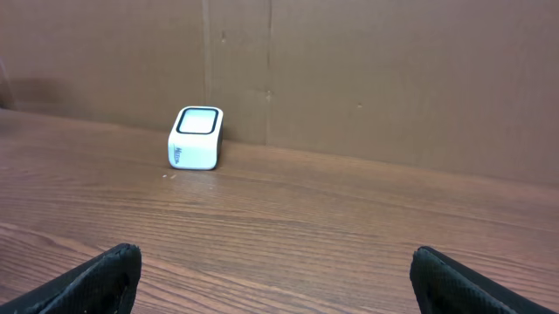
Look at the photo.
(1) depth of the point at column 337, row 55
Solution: 546 mm
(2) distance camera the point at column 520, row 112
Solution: 513 mm
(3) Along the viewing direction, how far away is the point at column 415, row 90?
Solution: 538 mm
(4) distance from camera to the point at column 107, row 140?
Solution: 632 mm
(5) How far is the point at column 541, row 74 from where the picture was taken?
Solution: 483 mm
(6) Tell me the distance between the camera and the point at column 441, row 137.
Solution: 562 mm
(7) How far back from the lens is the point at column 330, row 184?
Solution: 513 mm
